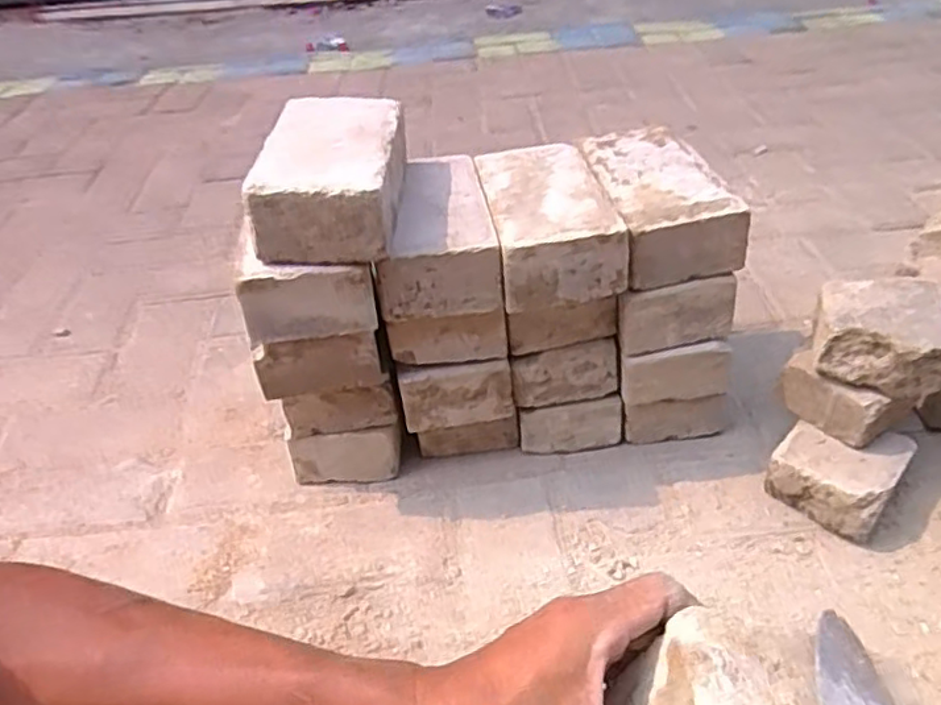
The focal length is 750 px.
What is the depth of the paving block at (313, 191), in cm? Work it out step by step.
Endpoints: (323, 97), (323, 265)
Actual span: about 14.2 cm
Span in pixels = 265 - 97 = 168 px
Depth = focal length * actual span / span in pixels = 750 * 14.2 / 168 = 63.4 cm
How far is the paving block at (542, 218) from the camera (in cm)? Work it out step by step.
Endpoints: (542, 145), (576, 304)
Actual span: about 14.8 cm
Span in pixels = sqrt((576 - 542)^2 + (304 - 145)^2) = 163 px
Depth = focal length * actual span / span in pixels = 750 * 14.8 / 163 = 68.1 cm
